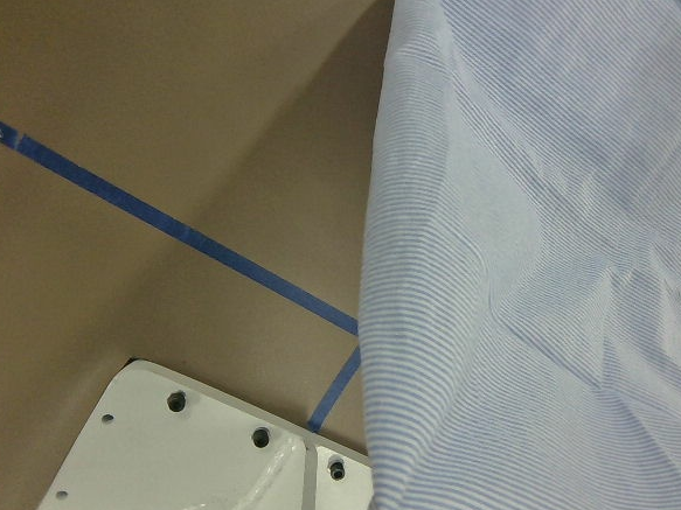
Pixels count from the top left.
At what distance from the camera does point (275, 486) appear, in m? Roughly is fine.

0.36 m

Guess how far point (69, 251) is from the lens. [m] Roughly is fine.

0.30 m

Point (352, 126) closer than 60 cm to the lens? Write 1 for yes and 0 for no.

1

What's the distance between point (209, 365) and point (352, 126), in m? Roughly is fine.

0.17 m

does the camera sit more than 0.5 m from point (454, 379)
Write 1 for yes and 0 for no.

0

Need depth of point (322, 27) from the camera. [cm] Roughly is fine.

30 cm

